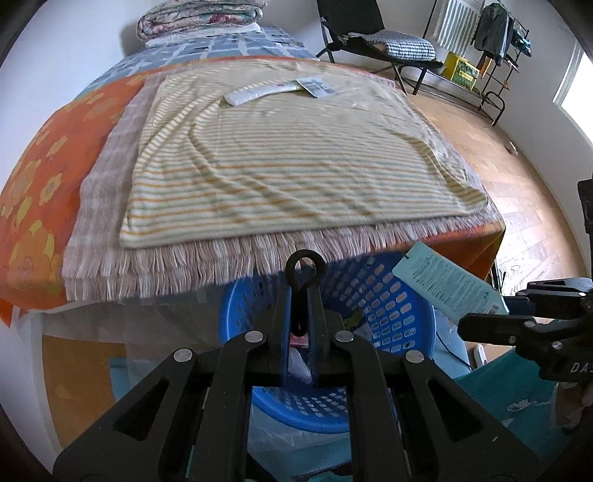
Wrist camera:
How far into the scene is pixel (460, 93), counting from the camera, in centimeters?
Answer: 176
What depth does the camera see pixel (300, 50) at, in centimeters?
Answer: 66
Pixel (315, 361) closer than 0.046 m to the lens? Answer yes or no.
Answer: no
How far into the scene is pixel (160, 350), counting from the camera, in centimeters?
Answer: 37
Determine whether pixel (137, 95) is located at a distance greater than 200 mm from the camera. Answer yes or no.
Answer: yes
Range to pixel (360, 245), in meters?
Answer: 0.21
